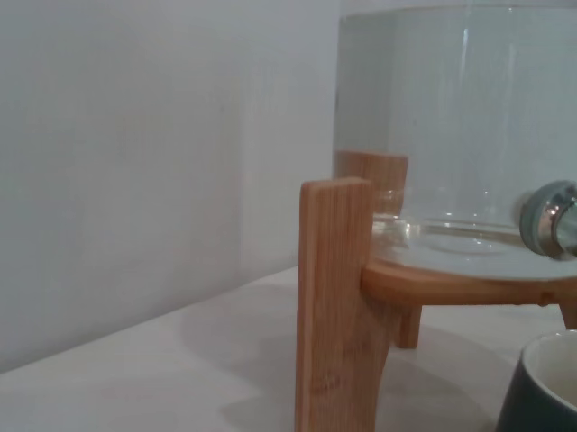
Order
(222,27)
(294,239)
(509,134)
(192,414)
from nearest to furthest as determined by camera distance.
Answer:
1. (509,134)
2. (192,414)
3. (222,27)
4. (294,239)

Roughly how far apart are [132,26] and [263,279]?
0.26m

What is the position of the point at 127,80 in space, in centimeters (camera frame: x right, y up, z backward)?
(-10.8, 9.6, -38.5)

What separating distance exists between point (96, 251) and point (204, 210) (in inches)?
3.96

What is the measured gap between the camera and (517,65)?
226 millimetres

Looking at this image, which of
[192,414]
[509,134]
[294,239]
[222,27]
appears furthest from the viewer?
[294,239]

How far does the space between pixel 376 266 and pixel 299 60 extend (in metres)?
0.31

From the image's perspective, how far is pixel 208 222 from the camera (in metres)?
0.47

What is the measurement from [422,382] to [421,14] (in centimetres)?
23.0

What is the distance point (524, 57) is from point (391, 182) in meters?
0.07

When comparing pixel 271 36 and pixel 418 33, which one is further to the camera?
pixel 271 36

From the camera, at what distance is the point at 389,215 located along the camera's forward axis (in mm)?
263

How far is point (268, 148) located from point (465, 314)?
22.5cm

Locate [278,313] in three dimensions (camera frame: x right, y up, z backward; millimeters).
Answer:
(-4, -79, -451)

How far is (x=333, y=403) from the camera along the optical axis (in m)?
0.27

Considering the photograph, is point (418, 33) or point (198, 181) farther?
point (198, 181)

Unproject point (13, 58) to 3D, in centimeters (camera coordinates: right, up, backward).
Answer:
(-15.8, 9.4, -32.6)

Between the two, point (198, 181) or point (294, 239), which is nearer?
point (198, 181)

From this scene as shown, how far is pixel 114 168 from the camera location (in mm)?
393

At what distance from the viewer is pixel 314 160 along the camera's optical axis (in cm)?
56.3

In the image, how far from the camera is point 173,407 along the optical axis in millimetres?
323

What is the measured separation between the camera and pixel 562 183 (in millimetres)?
230

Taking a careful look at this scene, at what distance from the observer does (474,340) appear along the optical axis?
1.362 feet
